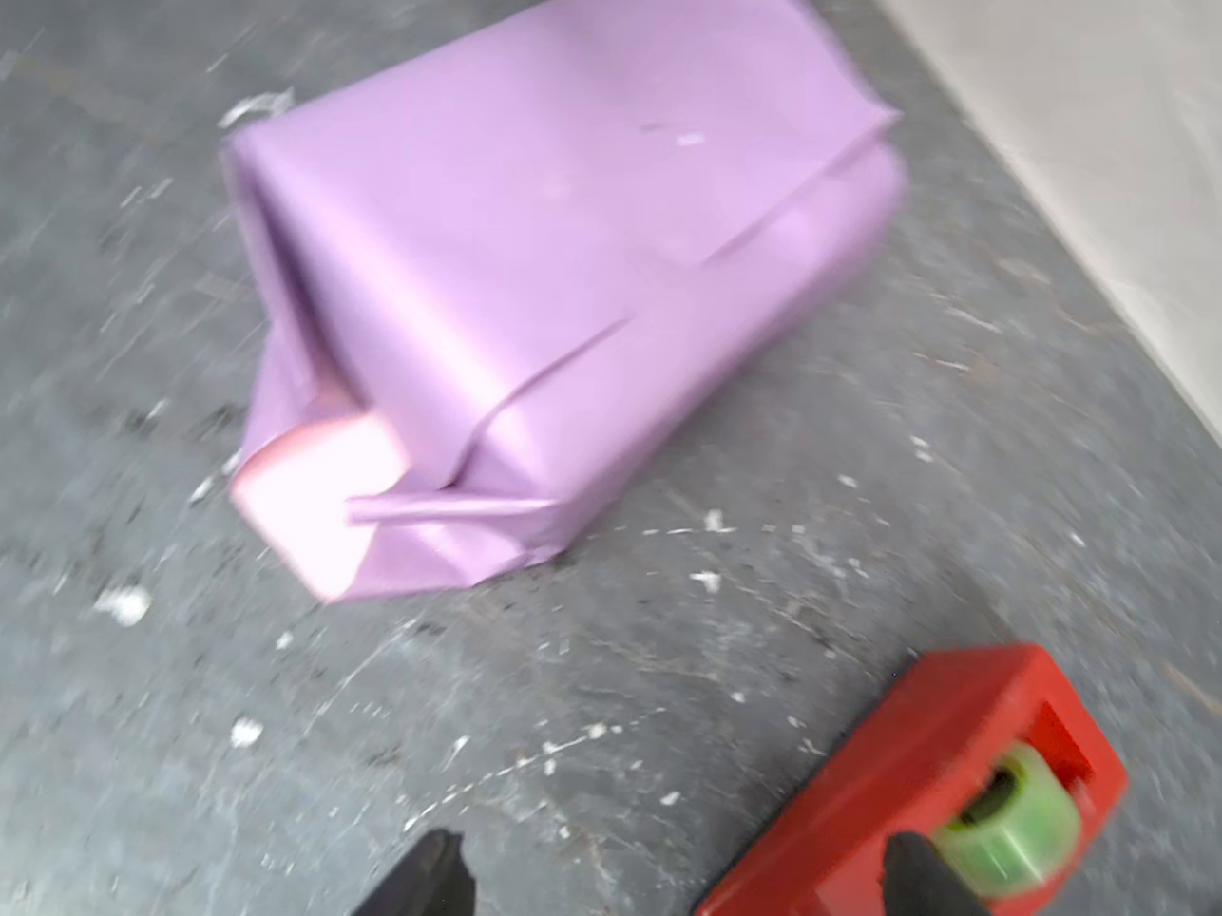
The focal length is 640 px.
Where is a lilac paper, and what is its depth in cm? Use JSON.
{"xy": [547, 219], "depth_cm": 19.7}
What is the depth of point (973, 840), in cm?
20.7
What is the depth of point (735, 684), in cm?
26.3
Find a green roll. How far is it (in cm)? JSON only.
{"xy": [1003, 844], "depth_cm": 20.3}
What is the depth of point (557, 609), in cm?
24.6
